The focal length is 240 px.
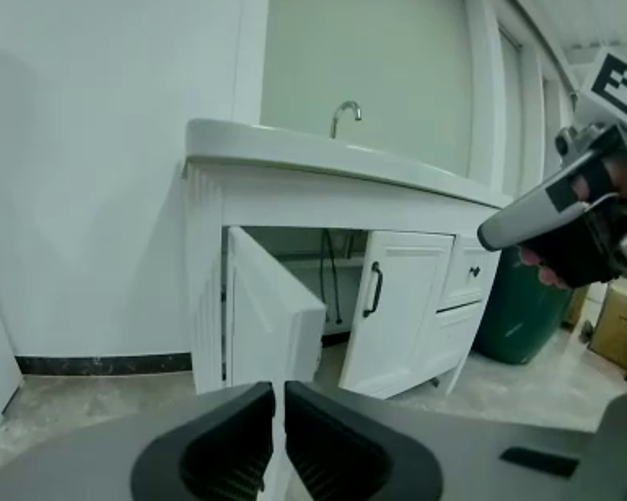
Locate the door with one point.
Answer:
(271, 318)

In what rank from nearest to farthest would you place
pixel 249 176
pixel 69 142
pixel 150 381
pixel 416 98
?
pixel 249 176
pixel 69 142
pixel 150 381
pixel 416 98

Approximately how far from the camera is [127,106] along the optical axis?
0.579 m

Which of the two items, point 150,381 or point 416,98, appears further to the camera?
point 416,98

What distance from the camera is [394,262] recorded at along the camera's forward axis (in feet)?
1.789

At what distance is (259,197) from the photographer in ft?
1.201

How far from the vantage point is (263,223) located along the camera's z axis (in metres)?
0.379

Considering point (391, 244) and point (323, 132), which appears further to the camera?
point (323, 132)

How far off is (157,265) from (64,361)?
58.3cm

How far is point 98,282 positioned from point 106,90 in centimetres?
63.7

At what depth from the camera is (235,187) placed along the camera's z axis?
345 millimetres

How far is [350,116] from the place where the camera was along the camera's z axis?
1097 millimetres

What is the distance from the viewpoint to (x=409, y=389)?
3.084 feet

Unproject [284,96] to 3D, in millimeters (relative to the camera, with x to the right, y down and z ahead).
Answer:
(-106, -641, 934)

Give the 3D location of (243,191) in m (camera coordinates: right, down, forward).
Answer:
(-0.103, -0.090, 0.352)

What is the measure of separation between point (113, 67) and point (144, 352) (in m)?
1.026

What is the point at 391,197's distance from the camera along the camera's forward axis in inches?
19.43

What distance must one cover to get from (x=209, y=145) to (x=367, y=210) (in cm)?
30.4
